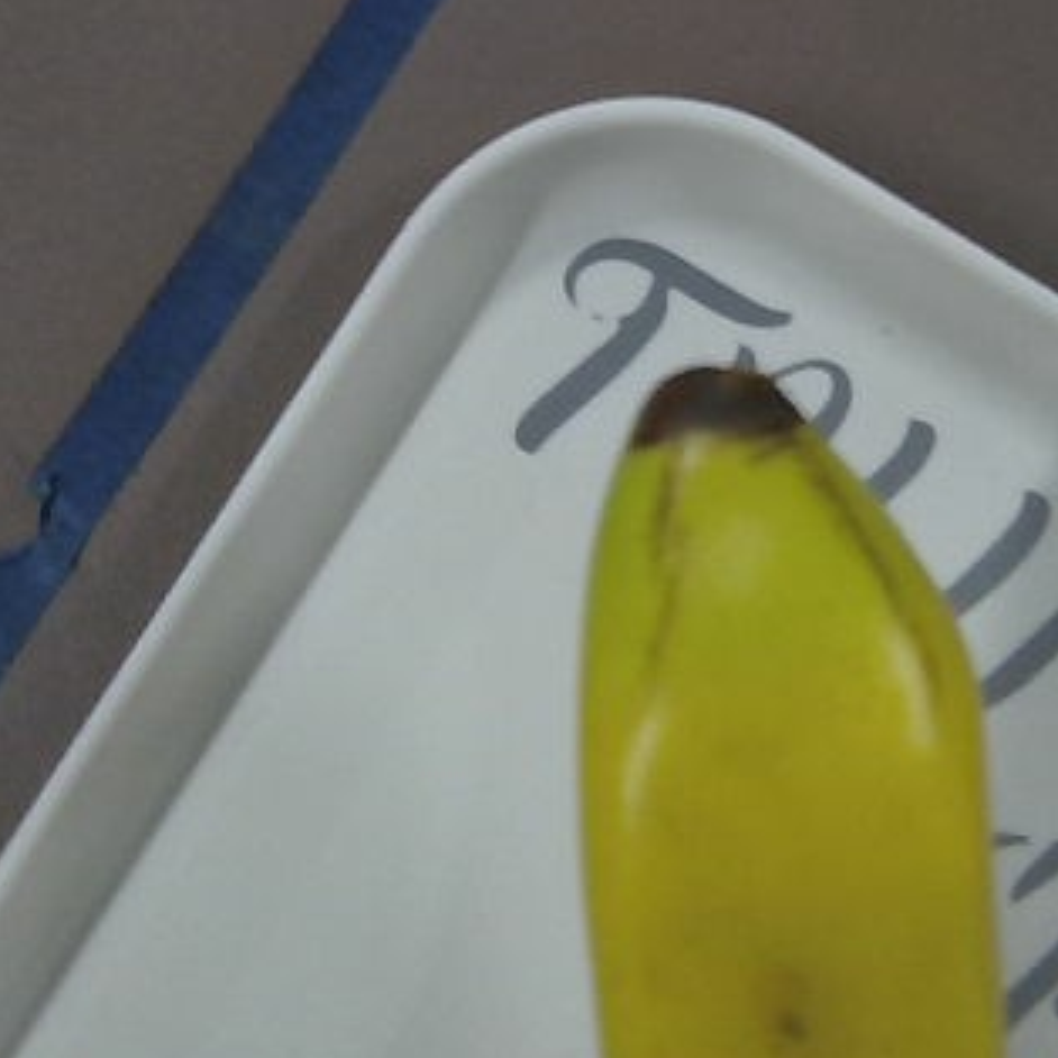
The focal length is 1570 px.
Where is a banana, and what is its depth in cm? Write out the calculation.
Location: (790, 817)
Edges: (582, 778), (982, 754)
Apparent size = √((982 − 582)² + (778 − 754)²) = 401 px
Actual size ≈ 3.5 cm
Distance = focal length × actual size ÷ apparent size = 1570 × 3.5 ÷ 401 = 13.7 cm
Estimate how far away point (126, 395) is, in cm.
19.2
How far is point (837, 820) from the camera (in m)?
0.131
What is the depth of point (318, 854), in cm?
18.4
